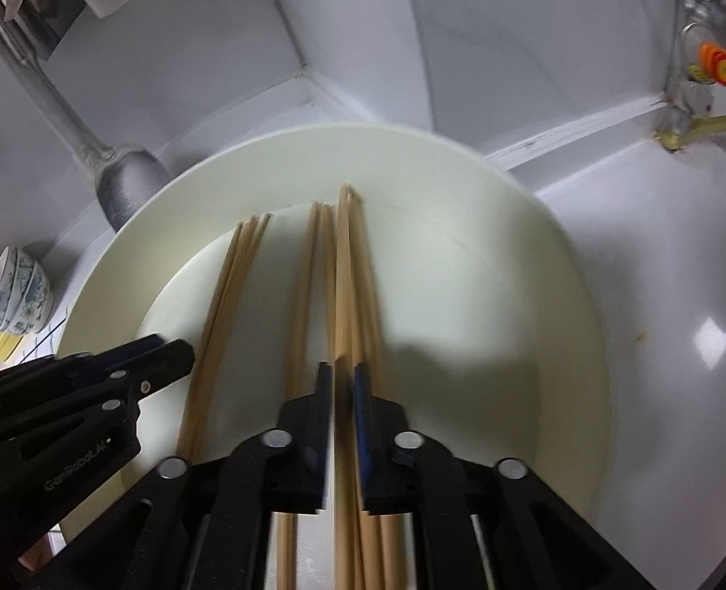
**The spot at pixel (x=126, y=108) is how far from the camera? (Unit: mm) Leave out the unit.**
257

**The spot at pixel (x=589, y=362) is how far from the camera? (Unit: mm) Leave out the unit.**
92

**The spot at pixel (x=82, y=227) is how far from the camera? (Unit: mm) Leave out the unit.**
324

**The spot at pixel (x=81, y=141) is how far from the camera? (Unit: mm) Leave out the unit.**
247

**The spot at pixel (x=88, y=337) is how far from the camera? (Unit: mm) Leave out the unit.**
169

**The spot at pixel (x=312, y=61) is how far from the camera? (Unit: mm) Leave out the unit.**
290

